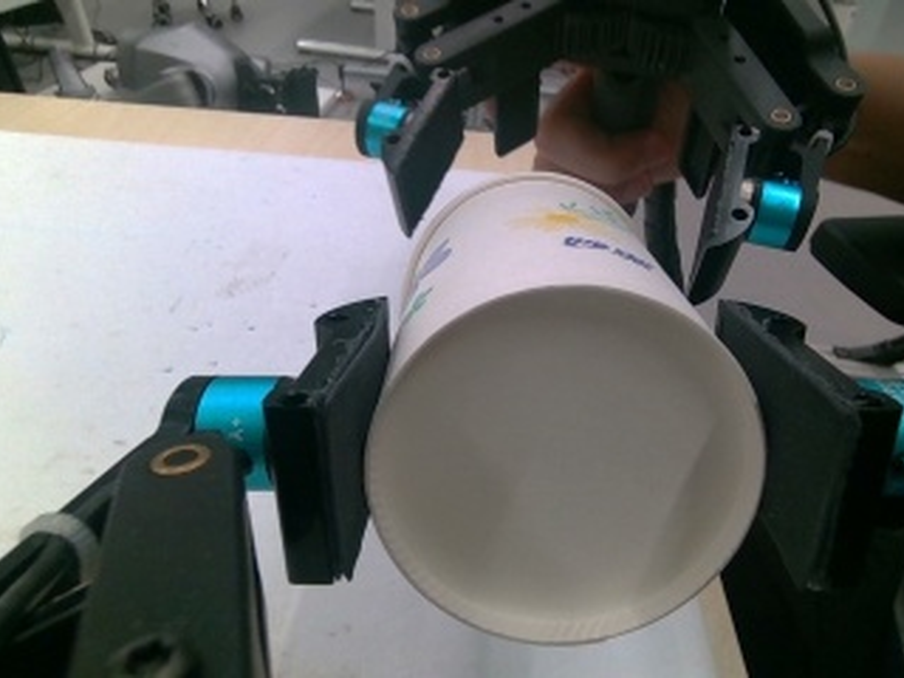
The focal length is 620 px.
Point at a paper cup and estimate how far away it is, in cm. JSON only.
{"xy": [566, 473], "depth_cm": 8.2}
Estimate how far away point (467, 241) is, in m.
0.11
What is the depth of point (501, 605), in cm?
8.5
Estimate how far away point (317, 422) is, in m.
0.07
